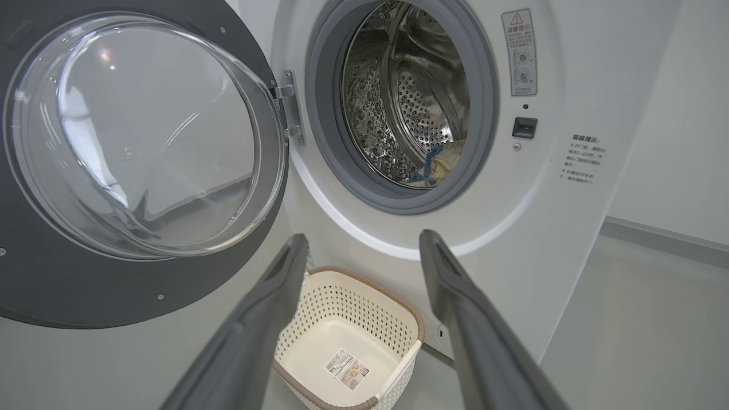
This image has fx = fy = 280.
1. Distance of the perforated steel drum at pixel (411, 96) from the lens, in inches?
27.5 inches
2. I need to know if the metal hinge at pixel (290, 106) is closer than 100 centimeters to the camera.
yes
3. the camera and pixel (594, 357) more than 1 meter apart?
no
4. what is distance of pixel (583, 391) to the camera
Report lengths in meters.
0.500 meters
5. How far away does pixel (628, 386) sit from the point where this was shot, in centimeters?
49.9 centimeters
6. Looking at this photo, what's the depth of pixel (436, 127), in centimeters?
70.3 centimeters
